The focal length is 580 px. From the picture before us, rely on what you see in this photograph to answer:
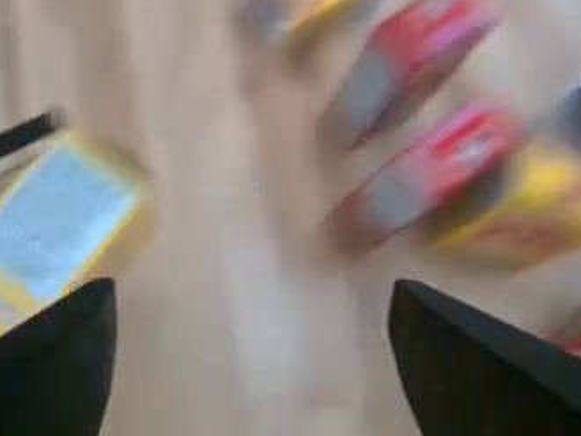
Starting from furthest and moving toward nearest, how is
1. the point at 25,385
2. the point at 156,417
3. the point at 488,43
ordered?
the point at 488,43 > the point at 156,417 > the point at 25,385

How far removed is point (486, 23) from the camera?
0.40 m

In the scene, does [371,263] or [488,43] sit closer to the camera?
[371,263]

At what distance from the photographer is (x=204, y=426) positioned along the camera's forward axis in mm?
390

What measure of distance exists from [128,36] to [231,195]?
16.5 cm

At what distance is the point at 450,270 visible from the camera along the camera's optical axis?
0.47 metres

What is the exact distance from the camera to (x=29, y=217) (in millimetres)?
186

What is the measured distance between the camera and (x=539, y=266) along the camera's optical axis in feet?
1.61

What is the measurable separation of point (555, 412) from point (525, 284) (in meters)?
0.44

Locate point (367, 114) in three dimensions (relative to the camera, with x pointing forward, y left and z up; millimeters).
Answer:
(444, -56, 78)

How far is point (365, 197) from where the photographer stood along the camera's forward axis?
40.9 centimetres

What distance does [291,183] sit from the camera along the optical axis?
1.515 ft

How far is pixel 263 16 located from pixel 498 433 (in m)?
0.45

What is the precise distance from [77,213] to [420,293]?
0.13 m

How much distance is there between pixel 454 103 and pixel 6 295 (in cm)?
43.5

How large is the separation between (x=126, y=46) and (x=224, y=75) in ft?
0.28

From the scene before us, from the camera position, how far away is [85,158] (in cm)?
19.7

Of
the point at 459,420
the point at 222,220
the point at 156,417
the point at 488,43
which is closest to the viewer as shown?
the point at 459,420

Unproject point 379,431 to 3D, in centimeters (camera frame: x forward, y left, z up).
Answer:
(41.9, -6.1, -15.0)

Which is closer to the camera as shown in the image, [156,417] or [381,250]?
[156,417]

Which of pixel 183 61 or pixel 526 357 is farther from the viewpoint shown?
pixel 183 61

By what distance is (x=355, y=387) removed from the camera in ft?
1.39

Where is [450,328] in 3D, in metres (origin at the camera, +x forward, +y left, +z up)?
(0.089, -0.023, -0.016)
